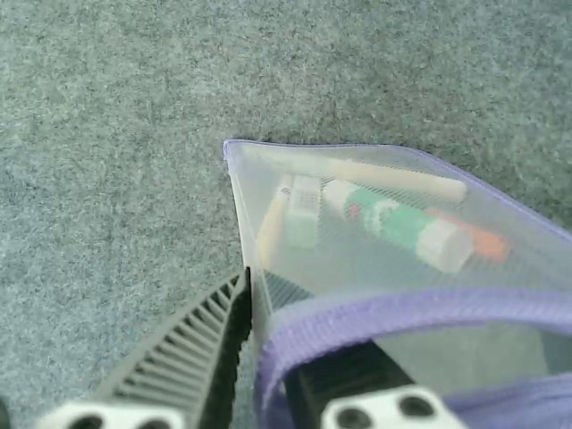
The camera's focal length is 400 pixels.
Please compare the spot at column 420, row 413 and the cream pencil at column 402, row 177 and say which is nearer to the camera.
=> The spot at column 420, row 413.
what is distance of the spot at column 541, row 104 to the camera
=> 30.5 cm.
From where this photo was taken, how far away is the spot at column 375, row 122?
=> 29.2 cm.
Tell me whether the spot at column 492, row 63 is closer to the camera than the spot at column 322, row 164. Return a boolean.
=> False
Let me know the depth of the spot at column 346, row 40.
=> 29.4 cm.
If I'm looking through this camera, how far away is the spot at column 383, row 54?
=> 29.6 cm.
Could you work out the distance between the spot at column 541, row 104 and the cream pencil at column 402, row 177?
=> 14.4 cm.
